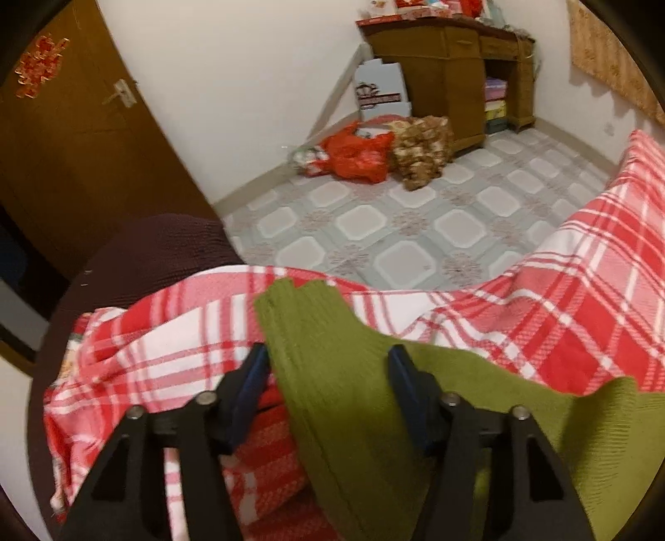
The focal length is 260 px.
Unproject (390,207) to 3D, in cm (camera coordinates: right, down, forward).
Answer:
(26.5, -30.3, 96.8)

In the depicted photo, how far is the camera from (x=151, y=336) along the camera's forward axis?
0.115 meters

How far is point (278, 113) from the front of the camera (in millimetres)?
1054

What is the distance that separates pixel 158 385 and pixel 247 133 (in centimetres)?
127.6

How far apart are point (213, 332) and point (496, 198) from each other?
1.136 m

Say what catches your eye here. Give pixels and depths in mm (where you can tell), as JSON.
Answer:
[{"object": "wooden desk", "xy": [449, 75]}, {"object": "dark chair", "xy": [158, 254]}, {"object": "tiled floor", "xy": [416, 217], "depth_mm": 904}]

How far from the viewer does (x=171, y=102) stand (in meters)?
0.757

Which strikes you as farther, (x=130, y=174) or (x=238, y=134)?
(x=238, y=134)

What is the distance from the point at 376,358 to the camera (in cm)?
10.4

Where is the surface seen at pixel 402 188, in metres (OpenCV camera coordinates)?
(0.338, -0.414, 1.019)

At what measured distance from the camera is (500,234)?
752 mm

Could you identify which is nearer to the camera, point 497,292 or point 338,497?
point 338,497

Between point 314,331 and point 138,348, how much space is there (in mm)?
103

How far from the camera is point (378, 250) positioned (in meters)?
0.864

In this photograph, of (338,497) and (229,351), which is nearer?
(338,497)

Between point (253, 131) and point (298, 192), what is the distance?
1.306ft

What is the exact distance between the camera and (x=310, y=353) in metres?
0.103

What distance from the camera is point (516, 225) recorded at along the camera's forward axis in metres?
0.750
